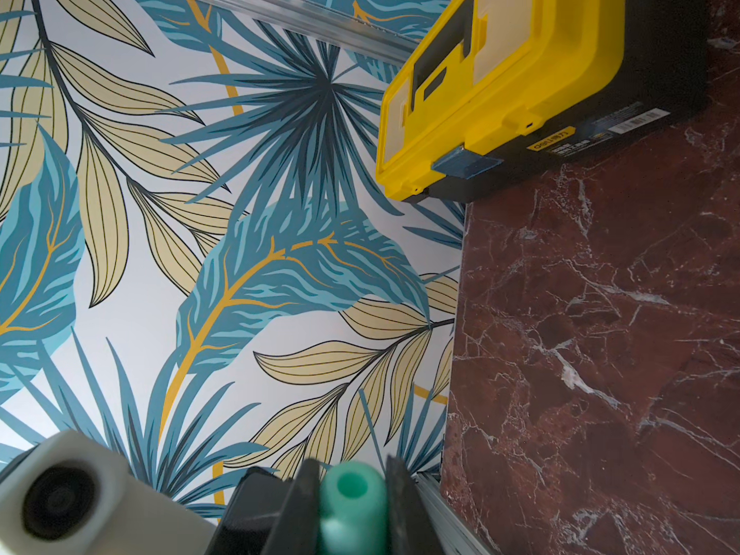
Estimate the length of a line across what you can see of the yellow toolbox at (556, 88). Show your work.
Physical size ≈ 34.9 cm
Edge pixels: (388, 88), (705, 88)
Apparent size = 705 − 388 = 317 px
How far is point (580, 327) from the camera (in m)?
0.392
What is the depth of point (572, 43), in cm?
24.9
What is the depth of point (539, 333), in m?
0.443
